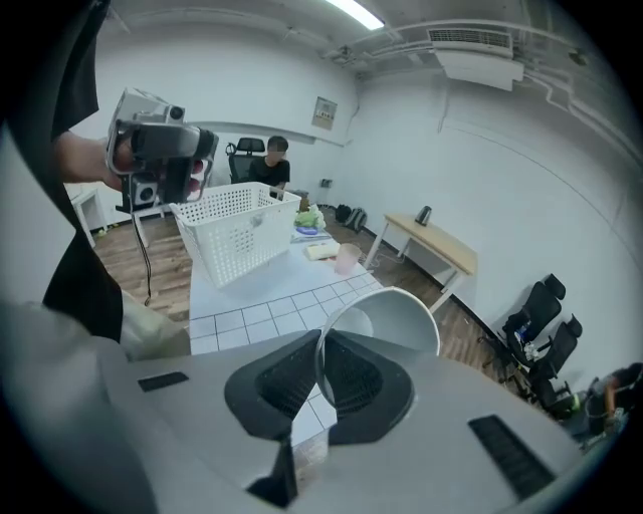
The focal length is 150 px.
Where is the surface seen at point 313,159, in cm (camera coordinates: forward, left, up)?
(274.0, 16.8, 196.1)

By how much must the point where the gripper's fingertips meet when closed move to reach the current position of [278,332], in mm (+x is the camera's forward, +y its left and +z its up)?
(228, 97, -129)

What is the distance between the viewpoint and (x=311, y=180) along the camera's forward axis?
301.0 cm

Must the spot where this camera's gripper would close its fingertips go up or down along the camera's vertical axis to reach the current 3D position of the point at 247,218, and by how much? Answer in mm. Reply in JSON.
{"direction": "up", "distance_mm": 146}

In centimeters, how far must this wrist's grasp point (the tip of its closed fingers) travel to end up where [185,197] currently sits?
20.2

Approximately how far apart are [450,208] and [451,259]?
115.3 centimetres

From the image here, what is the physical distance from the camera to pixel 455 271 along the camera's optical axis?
1729 millimetres

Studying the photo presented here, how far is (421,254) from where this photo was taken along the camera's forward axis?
212.5 cm

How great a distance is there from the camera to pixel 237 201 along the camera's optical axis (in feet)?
1.754

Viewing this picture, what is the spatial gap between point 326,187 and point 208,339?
11.549 feet

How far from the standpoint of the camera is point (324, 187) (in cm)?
326.5

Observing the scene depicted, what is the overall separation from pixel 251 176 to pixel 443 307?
2.834 metres

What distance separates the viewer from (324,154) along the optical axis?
277.1 centimetres

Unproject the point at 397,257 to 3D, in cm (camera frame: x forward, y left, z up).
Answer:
(238.1, -124.6, -1.1)

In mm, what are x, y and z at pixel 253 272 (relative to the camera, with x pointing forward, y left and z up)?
(464, 221, -51)

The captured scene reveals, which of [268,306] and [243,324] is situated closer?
[243,324]

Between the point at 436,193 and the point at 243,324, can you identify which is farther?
the point at 436,193

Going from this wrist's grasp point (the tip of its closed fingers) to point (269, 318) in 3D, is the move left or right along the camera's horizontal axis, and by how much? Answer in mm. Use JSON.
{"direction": "left", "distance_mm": 126}

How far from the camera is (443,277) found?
6.170ft

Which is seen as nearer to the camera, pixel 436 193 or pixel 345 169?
pixel 436 193

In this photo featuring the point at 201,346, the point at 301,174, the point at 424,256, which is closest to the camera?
the point at 201,346

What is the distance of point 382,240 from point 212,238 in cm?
276.6

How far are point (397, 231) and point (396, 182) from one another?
82.9 cm

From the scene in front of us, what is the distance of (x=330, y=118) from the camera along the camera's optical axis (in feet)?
7.600

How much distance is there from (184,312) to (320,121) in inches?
135.59

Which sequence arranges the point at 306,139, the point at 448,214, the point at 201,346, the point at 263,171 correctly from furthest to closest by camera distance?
the point at 306,139, the point at 448,214, the point at 263,171, the point at 201,346

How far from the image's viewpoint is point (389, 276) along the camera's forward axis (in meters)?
1.913
